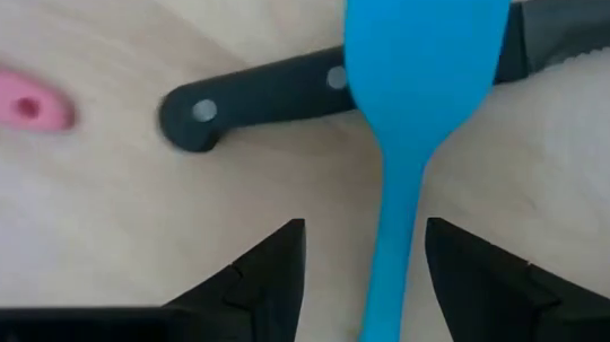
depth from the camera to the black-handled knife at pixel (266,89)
112 mm
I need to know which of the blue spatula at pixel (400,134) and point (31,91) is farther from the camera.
point (31,91)
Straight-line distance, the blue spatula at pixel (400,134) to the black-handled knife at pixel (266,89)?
43 mm
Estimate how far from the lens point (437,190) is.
124 mm
